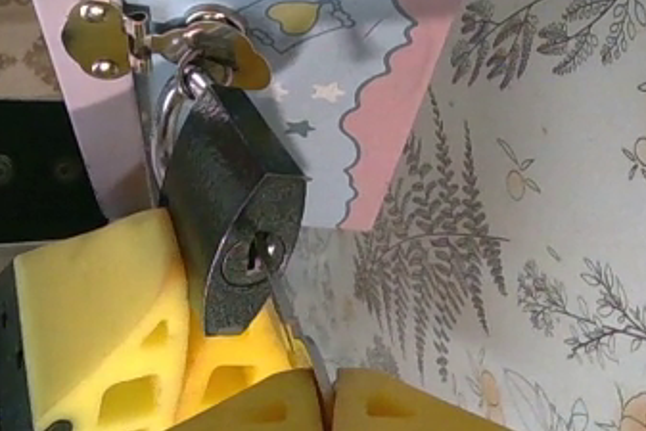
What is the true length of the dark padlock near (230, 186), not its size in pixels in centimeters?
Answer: 3.9
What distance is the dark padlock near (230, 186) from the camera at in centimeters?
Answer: 11.3
